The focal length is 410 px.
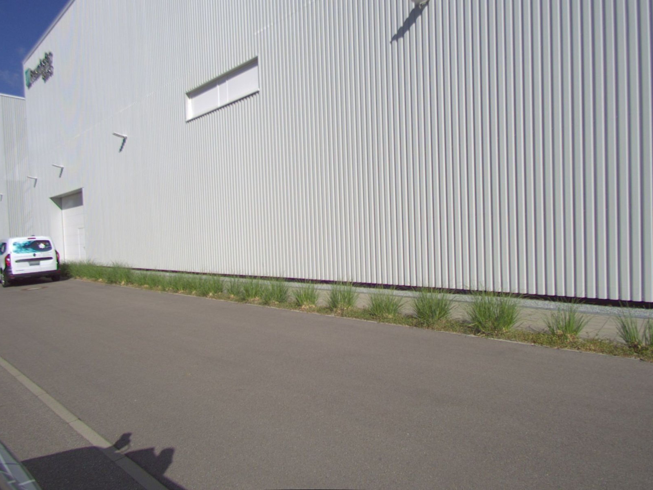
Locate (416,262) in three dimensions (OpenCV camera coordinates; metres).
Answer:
(1.95, 0.37, 8.81)

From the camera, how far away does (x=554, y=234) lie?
23.2ft

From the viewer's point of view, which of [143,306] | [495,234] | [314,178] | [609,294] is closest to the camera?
[609,294]

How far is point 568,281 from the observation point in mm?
7016

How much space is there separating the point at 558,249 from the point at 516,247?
2.18 ft

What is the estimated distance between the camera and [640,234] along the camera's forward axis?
6.31 meters

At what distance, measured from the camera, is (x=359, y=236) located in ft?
32.3

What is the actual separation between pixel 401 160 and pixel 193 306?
5.72 m

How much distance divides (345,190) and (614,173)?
212 inches

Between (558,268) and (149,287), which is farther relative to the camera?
(149,287)

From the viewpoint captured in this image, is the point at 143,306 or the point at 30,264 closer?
the point at 143,306

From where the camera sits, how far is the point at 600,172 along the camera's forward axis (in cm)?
663

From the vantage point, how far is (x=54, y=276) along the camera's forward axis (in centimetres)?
1534

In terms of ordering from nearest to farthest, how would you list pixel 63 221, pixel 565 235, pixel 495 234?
1. pixel 565 235
2. pixel 495 234
3. pixel 63 221

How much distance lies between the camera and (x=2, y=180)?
35977mm

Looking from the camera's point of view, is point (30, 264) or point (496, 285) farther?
point (30, 264)

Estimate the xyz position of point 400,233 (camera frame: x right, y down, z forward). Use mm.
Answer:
(1633, -241, 9064)

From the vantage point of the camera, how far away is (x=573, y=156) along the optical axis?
683cm

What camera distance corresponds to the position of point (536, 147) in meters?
7.23

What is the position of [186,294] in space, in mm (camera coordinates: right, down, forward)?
(-3656, 1262, 10560)

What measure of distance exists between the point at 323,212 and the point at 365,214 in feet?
4.27

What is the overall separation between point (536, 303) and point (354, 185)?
4.64m

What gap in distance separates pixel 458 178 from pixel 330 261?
3827 mm
